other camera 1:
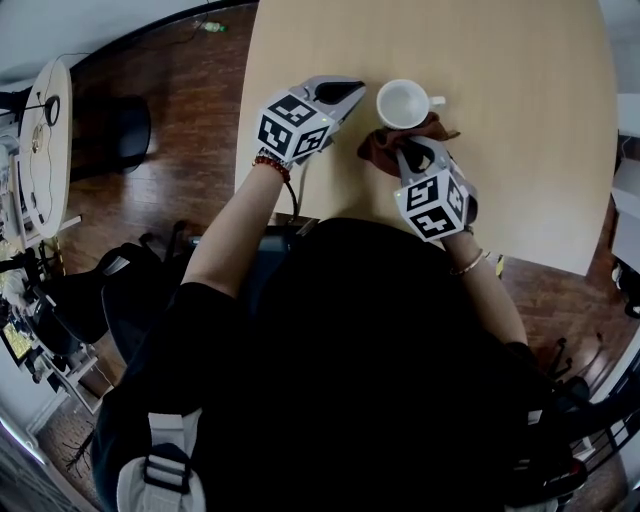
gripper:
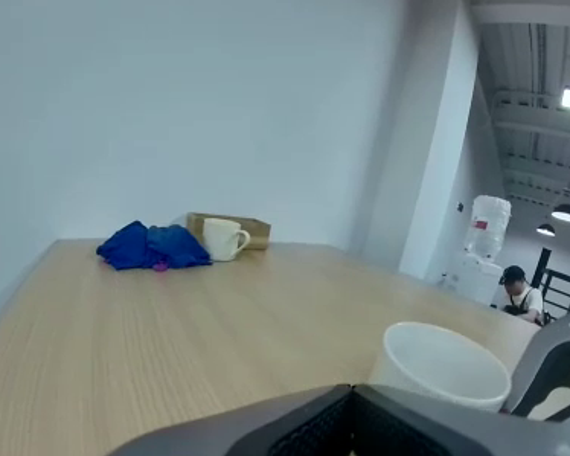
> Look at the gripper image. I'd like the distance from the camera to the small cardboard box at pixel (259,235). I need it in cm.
73
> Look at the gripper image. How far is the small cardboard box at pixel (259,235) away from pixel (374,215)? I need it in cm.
74
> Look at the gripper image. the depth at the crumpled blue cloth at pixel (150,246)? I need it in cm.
46
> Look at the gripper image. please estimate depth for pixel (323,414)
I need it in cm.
7
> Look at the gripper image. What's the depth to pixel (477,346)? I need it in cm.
12
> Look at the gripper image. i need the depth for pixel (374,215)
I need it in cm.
121
